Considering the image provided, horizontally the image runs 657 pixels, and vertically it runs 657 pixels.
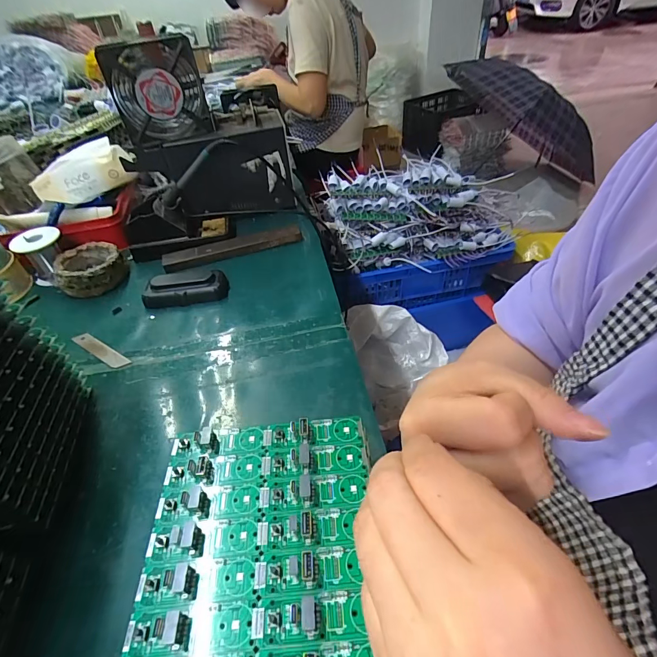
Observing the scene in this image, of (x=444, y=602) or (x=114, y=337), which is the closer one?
(x=444, y=602)

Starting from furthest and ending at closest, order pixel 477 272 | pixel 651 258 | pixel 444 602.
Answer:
pixel 477 272 > pixel 651 258 > pixel 444 602

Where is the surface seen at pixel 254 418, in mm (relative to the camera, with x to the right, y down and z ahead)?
(-73, 89, 373)

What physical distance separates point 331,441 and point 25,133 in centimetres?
129.1

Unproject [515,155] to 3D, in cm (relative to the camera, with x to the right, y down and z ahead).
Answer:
(109.5, -101.5, 223.2)

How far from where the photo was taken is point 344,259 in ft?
3.597

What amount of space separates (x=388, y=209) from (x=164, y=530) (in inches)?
39.99

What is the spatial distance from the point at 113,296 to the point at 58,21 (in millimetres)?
2013

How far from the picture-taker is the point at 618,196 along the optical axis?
0.711ft

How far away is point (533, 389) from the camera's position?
168 mm

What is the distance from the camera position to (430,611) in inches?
3.93

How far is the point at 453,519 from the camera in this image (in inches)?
4.28

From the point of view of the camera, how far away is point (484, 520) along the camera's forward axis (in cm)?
10.5

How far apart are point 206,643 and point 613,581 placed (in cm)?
20.5

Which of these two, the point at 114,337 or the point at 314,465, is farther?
the point at 114,337

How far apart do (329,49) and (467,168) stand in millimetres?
1312

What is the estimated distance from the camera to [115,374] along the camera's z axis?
0.426 meters

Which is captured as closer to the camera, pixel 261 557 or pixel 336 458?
pixel 261 557

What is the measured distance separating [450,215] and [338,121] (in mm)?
502

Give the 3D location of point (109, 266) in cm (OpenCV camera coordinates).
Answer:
(-30.2, -8.6, 52.5)

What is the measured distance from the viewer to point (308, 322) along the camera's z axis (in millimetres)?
460

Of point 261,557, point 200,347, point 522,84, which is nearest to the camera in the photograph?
point 261,557

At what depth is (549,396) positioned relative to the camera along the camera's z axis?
0.535 feet
